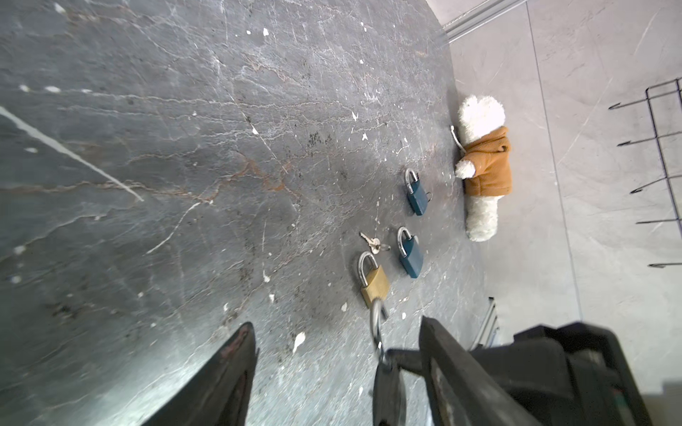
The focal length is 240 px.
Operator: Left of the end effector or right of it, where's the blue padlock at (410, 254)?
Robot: right
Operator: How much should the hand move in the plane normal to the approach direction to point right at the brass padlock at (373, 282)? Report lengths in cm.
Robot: right: 3.4 and down: 8.1
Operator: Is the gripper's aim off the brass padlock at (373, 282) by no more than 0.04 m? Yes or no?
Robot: No.
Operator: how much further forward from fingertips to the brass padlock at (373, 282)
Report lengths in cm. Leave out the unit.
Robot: 11.3
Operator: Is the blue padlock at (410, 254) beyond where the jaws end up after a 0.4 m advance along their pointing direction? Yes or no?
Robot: No.
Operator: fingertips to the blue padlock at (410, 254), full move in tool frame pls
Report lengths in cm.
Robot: right: 8.8, down: 9.6 and forward: 17.0
